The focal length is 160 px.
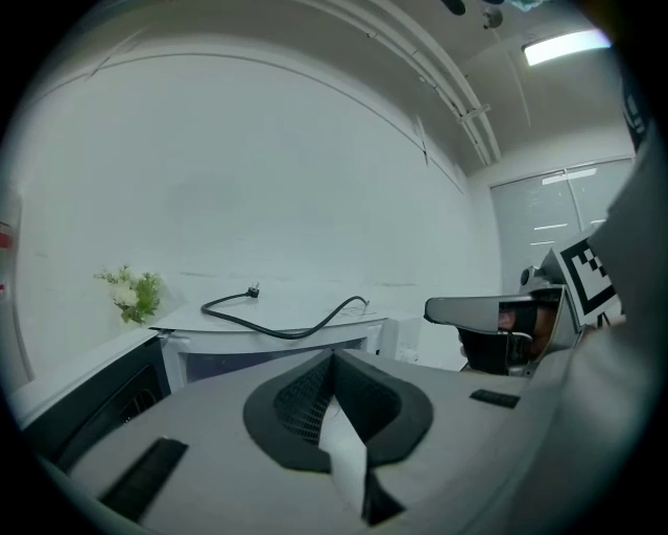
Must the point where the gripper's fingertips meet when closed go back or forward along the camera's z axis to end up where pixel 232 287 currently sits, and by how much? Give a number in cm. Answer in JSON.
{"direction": "forward", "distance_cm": 34.1}

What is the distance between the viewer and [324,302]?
1.975 ft

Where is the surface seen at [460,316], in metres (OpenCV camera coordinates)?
(0.111, 0.043, 0.114)

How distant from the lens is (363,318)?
0.932ft

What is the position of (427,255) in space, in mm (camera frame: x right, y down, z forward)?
(655, -86, 1019)

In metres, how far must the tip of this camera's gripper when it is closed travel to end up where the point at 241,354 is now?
0.181

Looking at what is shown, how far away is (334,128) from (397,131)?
706mm

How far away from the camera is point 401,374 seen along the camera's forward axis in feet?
0.225

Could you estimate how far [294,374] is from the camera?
0.073 meters

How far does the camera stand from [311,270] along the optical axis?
590 mm

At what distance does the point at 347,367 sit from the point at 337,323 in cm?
17.3

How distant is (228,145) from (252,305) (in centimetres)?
61.2

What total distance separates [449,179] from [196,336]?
2.352 m

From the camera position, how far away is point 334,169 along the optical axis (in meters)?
0.679

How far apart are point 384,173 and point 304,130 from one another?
20.63 inches

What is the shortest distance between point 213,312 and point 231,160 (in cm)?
56.8

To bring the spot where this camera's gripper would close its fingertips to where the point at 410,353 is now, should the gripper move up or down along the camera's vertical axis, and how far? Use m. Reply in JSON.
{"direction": "down", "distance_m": 0.122}

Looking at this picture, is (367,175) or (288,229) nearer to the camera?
(288,229)

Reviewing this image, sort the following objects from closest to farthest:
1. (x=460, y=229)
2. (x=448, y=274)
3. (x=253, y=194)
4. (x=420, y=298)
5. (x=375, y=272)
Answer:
1. (x=253, y=194)
2. (x=375, y=272)
3. (x=420, y=298)
4. (x=448, y=274)
5. (x=460, y=229)

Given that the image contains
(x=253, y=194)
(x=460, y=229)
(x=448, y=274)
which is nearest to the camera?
(x=253, y=194)

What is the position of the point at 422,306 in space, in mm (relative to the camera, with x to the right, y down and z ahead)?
(576, 257, 946)

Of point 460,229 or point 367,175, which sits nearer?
point 367,175

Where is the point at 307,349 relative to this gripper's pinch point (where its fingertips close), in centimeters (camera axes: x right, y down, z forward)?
(-5.1, 7.5, 11.9)

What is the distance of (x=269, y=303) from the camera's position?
0.502 meters

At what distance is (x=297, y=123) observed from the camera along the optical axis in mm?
596

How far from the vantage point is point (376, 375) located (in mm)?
69
